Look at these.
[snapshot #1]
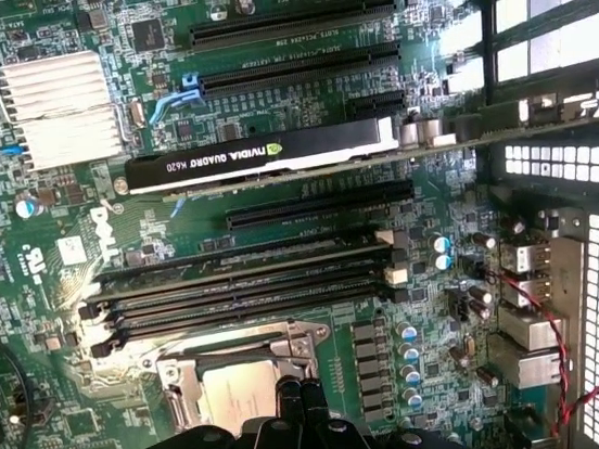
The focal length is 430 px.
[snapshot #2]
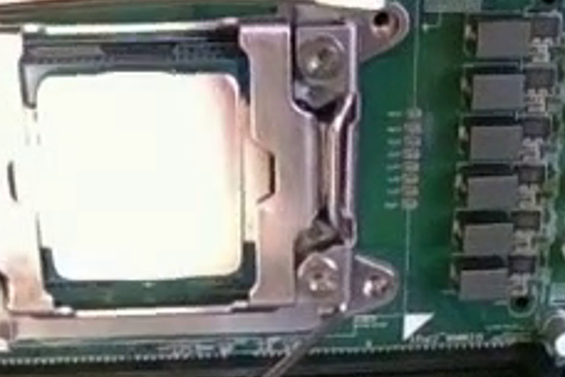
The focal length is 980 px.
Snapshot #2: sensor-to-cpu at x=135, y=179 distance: 19.0 cm
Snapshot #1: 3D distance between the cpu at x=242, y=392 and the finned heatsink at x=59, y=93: 16.8 cm
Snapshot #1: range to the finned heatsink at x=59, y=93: 18.3 cm
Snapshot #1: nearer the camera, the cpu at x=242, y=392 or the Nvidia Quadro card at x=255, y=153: the Nvidia Quadro card
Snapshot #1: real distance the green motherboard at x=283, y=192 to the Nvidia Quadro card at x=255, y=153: 7.5 cm
